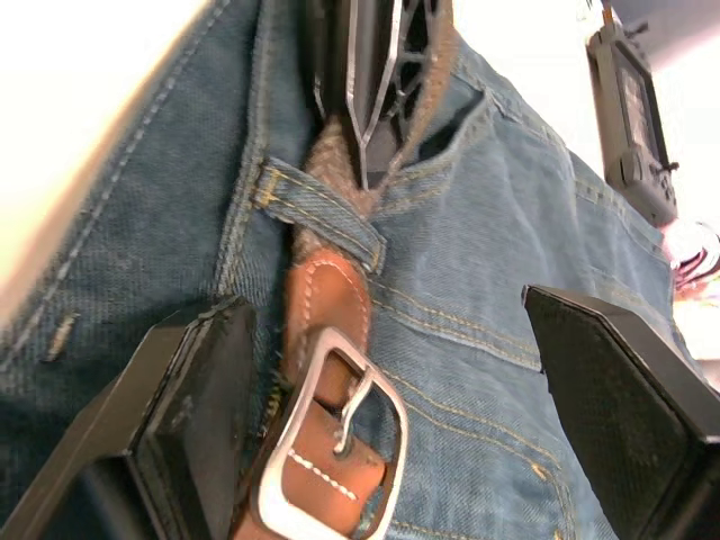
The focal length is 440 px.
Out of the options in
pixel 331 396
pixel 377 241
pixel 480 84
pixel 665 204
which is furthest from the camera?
pixel 665 204

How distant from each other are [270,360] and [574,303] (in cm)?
6.9

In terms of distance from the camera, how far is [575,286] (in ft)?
0.822

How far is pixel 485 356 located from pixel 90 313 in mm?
133

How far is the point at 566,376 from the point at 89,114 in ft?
0.364

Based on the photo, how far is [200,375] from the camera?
0.215ft

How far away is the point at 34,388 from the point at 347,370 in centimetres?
6.4

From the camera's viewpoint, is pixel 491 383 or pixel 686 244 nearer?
pixel 491 383

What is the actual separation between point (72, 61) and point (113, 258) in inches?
1.72

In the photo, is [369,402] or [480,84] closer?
[369,402]

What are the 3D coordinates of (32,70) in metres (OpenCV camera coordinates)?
(-0.065, -0.039, 0.087)

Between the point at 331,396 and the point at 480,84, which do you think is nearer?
the point at 331,396

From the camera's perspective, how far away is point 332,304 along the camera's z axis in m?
0.116

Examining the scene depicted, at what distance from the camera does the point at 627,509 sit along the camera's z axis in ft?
0.218

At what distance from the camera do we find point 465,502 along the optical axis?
0.446 ft

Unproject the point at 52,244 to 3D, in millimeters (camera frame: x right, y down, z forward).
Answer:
(-58, -4, 82)

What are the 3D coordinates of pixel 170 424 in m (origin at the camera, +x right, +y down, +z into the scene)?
(-0.025, 0.021, 0.057)

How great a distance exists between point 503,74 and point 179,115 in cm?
21.4

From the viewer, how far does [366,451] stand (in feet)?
0.349

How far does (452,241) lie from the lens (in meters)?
0.175

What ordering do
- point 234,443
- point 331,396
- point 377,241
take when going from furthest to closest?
point 377,241, point 331,396, point 234,443

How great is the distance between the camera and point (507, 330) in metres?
0.183

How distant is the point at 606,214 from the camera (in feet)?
1.066
